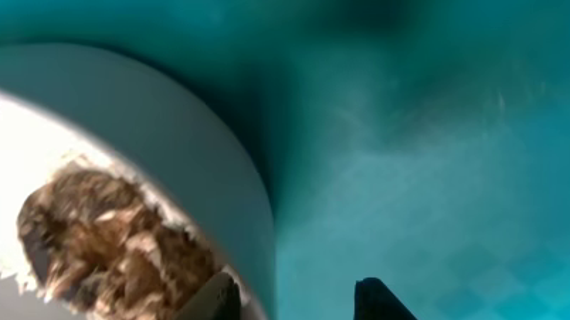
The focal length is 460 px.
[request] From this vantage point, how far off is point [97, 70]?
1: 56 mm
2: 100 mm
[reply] 2
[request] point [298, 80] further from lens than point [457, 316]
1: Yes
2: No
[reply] 2
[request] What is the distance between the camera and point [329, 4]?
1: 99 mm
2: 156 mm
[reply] 1
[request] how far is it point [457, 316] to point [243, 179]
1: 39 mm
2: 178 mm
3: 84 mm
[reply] 3
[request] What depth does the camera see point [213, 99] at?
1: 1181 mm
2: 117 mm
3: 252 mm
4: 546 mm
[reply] 2
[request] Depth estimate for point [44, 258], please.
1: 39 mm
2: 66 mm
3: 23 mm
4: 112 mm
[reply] 4
